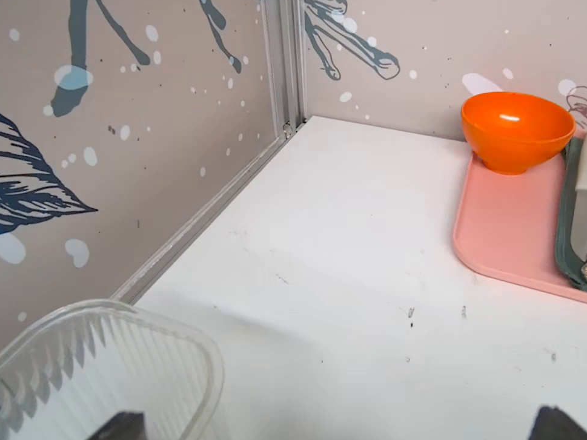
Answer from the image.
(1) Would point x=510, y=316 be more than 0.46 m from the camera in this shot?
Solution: no
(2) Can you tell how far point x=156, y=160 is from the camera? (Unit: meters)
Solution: 0.424 m
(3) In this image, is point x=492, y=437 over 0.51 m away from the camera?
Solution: no
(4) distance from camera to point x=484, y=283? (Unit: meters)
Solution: 0.314 m
